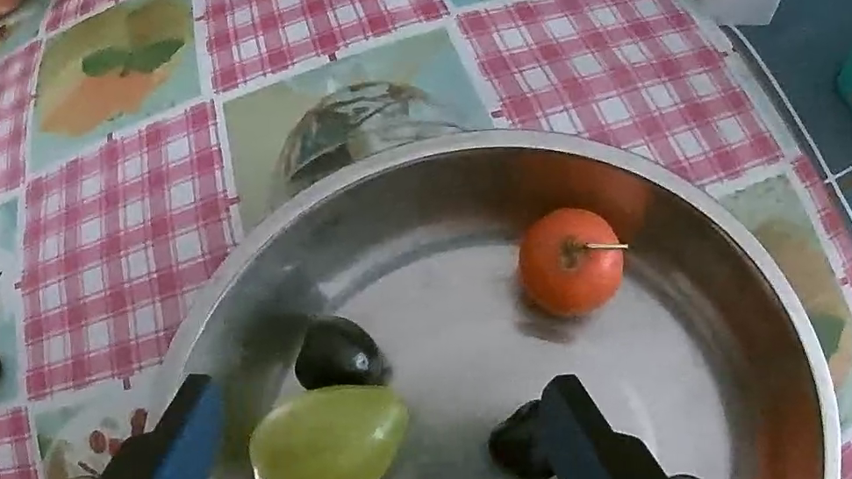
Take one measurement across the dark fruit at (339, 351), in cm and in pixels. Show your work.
Actual span: about 2.7 cm
Endpoints: (298, 354), (379, 349)
Span in the image = sqrt((379 - 298)^2 + (354 - 349)^2) = 81 px
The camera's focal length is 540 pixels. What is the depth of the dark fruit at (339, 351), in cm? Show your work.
Distance from the camera = focal length * actual span / span in the image = 540 * 2.7 / 81 = 18.0 cm
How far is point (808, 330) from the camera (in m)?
0.135
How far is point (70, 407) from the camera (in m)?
0.199
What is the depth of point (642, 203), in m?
0.170
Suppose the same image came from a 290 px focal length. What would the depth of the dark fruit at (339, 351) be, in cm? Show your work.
Distance from the camera = focal length * actual span / span in the image = 290 * 2.7 / 81 = 9.7 cm
